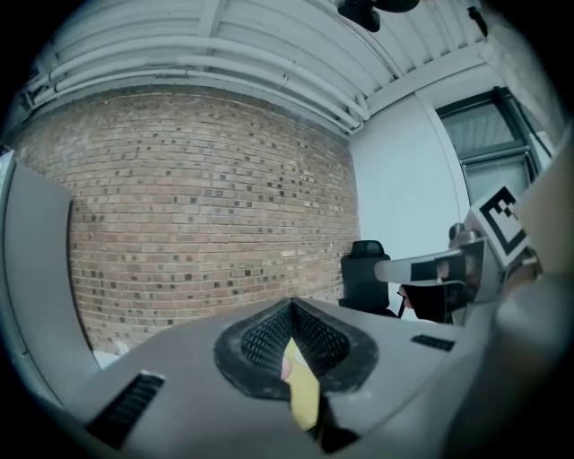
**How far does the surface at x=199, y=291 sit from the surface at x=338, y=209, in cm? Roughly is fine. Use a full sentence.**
The distance from the surface at x=338, y=209 to the surface at x=199, y=291 is 142 centimeters.

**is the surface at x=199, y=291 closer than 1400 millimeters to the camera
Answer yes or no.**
yes

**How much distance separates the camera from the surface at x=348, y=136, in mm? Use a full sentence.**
From the viewpoint of this photo, the surface at x=348, y=136 is 1661 millimeters away.

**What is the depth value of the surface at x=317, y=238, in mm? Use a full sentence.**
In camera coordinates, the surface at x=317, y=238 has a depth of 1202 millimeters.

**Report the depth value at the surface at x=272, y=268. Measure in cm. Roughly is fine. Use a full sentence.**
The camera sees the surface at x=272, y=268 at a depth of 97 centimeters.

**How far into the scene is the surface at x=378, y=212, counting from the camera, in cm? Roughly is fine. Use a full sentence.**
The surface at x=378, y=212 sits 138 centimeters from the camera.

